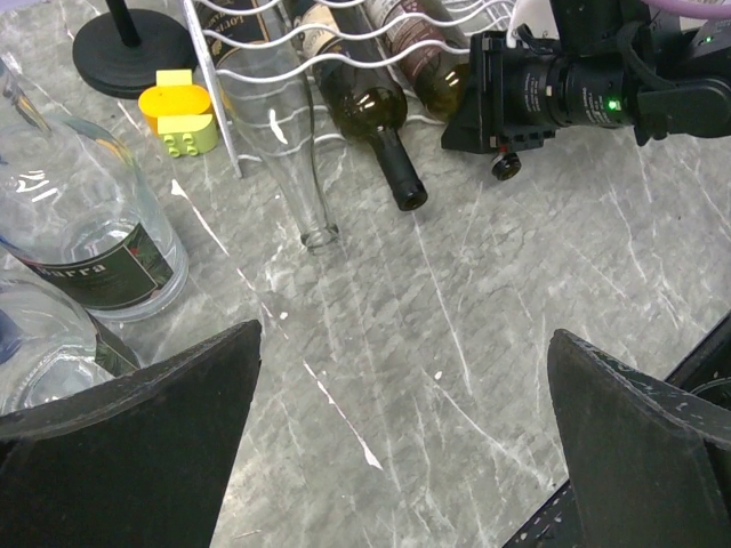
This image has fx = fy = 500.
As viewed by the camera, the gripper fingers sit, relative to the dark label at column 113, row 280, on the right.
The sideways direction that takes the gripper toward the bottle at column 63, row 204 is left.
